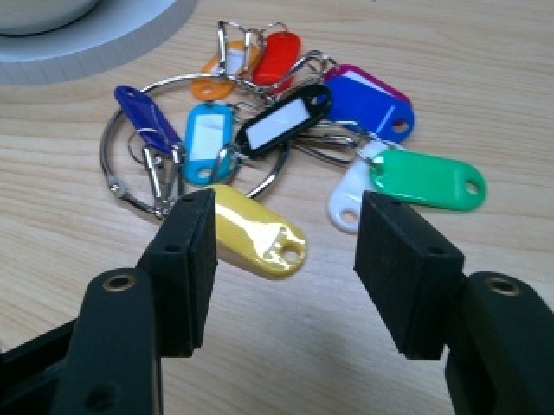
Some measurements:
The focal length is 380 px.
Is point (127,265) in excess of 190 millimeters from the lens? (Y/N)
N
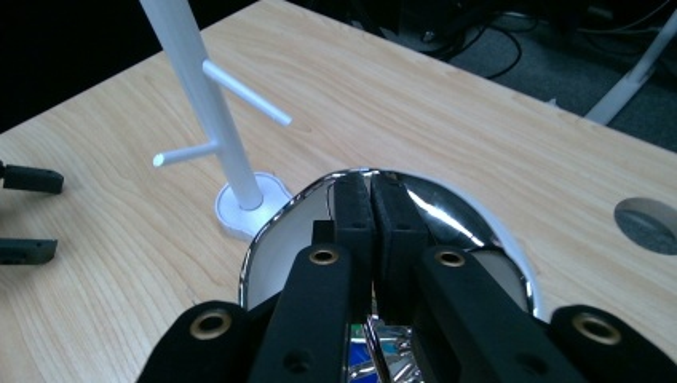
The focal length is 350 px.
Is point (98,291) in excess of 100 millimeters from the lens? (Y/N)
Y
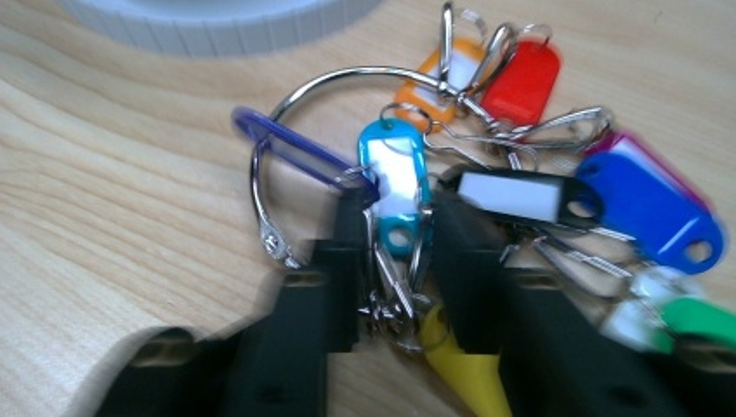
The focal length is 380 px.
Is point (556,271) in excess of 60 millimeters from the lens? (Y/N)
Y
